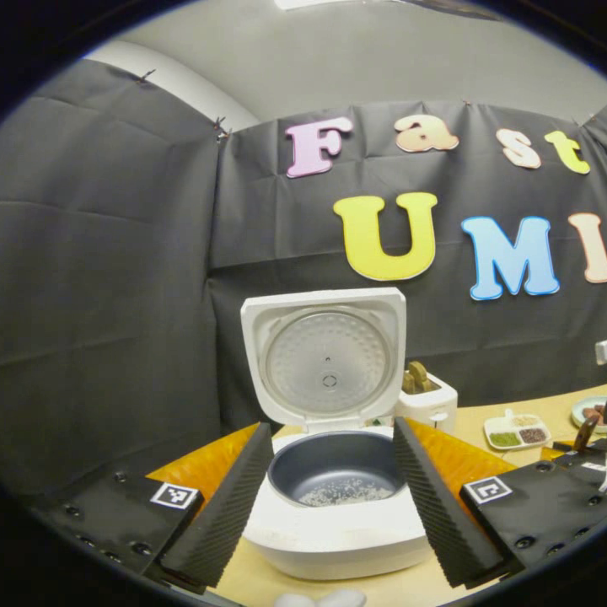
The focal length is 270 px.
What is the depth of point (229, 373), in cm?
101.9
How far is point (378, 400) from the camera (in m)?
0.460
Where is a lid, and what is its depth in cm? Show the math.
Position in the image: (325, 335)
Edge pixels: (250, 368), (403, 352)
Apparent size = √((403 − 250)² + (368 − 352)²) = 154 px
Real size ≈ 25.7 cm
Distance from the camera = focal length × real size / apparent size = 270 × 25.7 / 154 = 45.1 cm
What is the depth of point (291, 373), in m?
0.442
